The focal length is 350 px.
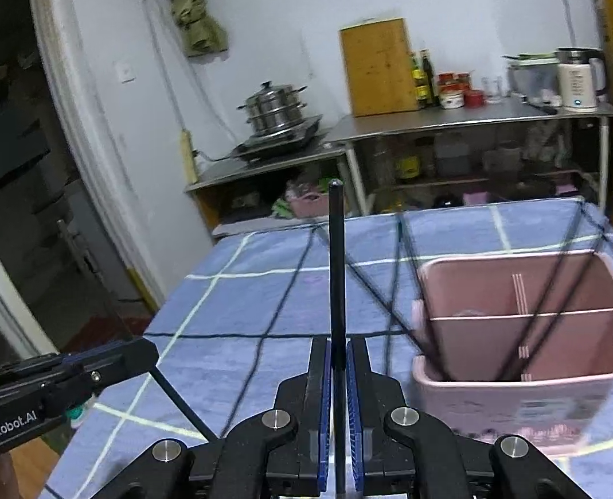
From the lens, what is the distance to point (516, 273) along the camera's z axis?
0.765 ft

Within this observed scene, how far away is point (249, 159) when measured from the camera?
56.11 inches

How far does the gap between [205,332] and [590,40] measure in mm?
1886

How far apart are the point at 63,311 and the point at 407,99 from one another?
113.38 inches

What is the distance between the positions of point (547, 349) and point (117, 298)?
238.5cm

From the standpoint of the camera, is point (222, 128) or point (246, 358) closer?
point (246, 358)

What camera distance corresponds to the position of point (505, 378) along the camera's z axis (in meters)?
0.210

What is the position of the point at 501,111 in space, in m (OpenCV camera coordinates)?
(0.716, -0.526, 1.101)

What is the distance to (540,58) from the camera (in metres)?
1.017

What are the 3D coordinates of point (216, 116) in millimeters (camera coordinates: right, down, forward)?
(-476, -689, 1713)

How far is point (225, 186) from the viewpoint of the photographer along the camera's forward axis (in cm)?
164.1

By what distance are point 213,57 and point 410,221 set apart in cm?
156.7

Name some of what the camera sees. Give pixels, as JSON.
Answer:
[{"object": "pink holder", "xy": [520, 375]}]

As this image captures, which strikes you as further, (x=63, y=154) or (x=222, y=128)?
(x=63, y=154)

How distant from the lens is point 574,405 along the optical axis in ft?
0.544

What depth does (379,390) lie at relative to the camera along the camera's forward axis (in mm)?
89

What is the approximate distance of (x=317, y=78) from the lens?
5.135ft
